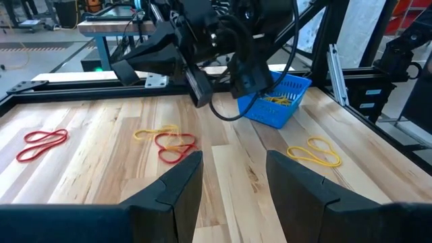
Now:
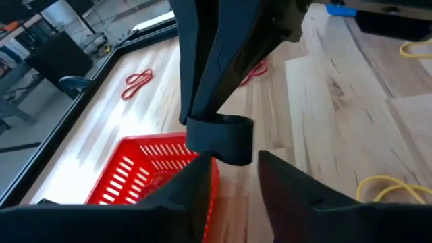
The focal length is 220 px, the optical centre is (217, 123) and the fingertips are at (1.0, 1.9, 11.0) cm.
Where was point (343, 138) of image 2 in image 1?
[263, 216]
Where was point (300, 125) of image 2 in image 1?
[230, 204]
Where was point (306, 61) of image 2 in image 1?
[228, 148]
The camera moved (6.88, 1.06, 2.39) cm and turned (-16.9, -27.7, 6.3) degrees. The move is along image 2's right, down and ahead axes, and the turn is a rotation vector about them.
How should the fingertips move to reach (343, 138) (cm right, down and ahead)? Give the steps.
Match in image 1: (263, 216)
Lens distortion: small
With the camera's turn undone = (263, 216) rotated by (16.9, 27.7, -6.3) degrees = (397, 146)
Disparity in x = 397 − 343 = 54 px
Pixels from centre = 397 − 217 = 180 px
Depth = (focal length × move right − pixels from centre × move ahead) ÷ disparity = (220 × 6.88 − 180 × 2.39) ÷ 54 = (1513.6 − 430.2) ÷ 54 = 1083.4 ÷ 54 = 20.1 cm
Right of the camera ≈ 11.7 cm
Down from the camera ≈ 1.4 cm
From the fingertips = (right, down, depth) − fingertips = (11.7, 1.4, 20.1) − (1.0, 1.9, 11.0) = (10.7, -0.5, 9.1) cm
If I closed now, would that point be between the fingertips? no
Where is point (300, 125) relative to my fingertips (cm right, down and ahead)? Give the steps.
Match in image 1: (230, 204)
Lens distortion: small
With the camera's turn undone = (230, 204) rotated by (16.9, 27.7, -6.3) degrees = (352, 134)
Disparity in x = 352 − 300 = 52 px
Pixels from centre = 352 − 217 = 135 px
Depth = (focal length × move right − pixels from centre × move ahead) ÷ disparity = (220 × 6.88 − 135 × 2.39) ÷ 52 = (1513.6 − 322.65) ÷ 52 = 1190.95 ÷ 52 = 22.9 cm
Right of the camera = (x − centre x) × depth ÷ focal length = (300 − 217) × 22.9 ÷ 220 = 8.6 cm
Down from the camera = (y − centre y) × depth ÷ focal length = (125 − 123) × 22.9 ÷ 220 = 0.2 cm
From the fingertips = (right, down, depth) − fingertips = (8.6, 0.2, 22.9) − (1.0, 1.9, 11.0) = (7.6, -1.7, 11.9) cm
If I closed now, would that point be between the fingertips? no
